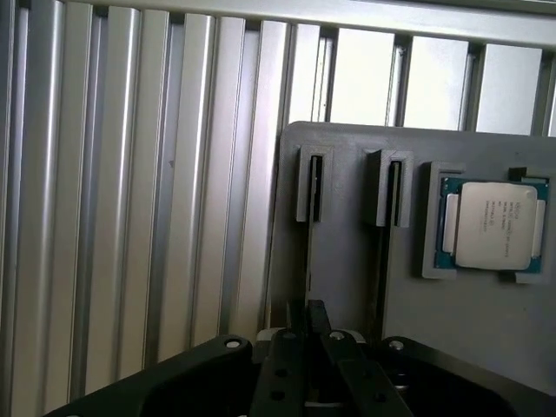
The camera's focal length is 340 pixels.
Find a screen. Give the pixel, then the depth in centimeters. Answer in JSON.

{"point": null, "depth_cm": null}

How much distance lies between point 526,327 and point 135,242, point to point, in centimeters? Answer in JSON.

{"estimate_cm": 21.6}

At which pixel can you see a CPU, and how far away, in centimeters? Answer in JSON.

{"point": [491, 225], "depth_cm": 16.6}

